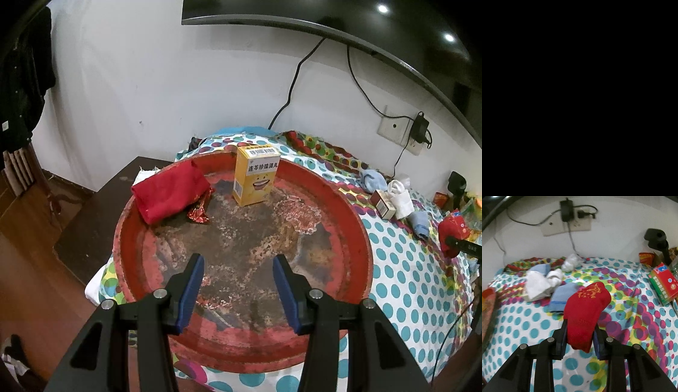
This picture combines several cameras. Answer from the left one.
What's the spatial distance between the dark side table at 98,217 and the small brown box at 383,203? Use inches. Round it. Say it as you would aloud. twenty-seven inches
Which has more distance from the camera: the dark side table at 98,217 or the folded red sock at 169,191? the dark side table
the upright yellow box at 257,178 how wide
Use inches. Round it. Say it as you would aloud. two inches
